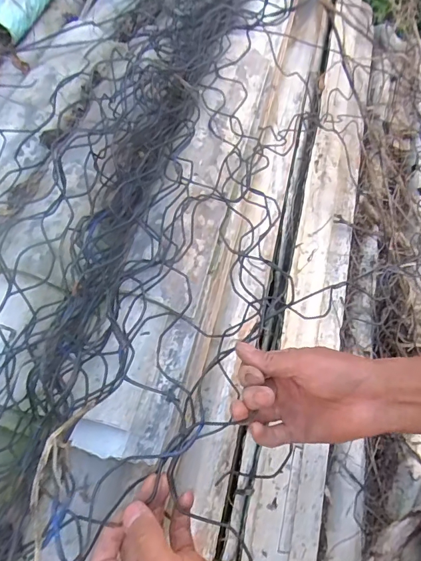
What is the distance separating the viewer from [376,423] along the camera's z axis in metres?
0.33

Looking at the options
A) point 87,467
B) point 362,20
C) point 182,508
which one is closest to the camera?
point 182,508

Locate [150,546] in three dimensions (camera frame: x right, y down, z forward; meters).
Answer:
(-0.038, 0.170, 0.277)

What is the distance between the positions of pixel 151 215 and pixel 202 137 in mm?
130

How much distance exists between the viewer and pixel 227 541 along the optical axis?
530mm

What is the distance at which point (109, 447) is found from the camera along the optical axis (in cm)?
38.2

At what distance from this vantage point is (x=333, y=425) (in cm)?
33.9

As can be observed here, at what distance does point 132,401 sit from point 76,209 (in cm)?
23.1

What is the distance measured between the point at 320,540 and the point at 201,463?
363mm

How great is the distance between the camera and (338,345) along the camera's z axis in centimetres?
82.8

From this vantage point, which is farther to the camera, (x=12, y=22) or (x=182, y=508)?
(x=12, y=22)

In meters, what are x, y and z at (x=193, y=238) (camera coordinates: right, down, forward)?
(-0.019, -0.047, 0.469)

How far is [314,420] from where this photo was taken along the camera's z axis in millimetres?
346

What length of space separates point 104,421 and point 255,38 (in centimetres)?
56.7

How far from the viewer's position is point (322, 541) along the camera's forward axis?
734 millimetres

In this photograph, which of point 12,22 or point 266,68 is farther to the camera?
point 12,22

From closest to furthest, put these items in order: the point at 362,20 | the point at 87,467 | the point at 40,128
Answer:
1. the point at 87,467
2. the point at 40,128
3. the point at 362,20

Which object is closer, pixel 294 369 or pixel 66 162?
pixel 294 369

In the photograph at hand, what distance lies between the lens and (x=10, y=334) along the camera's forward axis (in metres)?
0.43

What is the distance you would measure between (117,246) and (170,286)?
2.61 inches

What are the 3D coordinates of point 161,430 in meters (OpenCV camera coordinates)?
(-0.046, 0.143, 0.410)

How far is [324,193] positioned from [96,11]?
0.52 m

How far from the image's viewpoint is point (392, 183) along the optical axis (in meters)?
1.03
